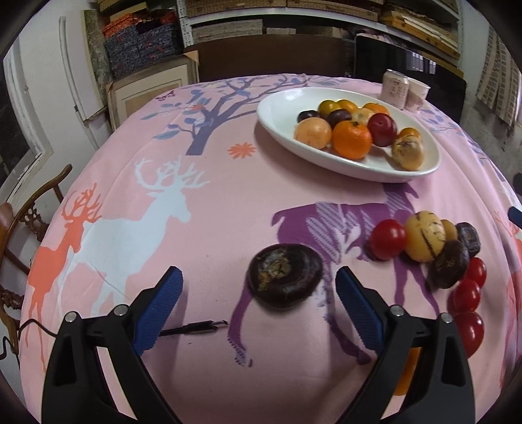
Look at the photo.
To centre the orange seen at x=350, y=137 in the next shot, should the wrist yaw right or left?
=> Right
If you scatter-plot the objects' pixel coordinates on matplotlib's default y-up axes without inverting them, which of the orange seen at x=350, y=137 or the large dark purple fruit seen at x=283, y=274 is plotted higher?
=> The large dark purple fruit
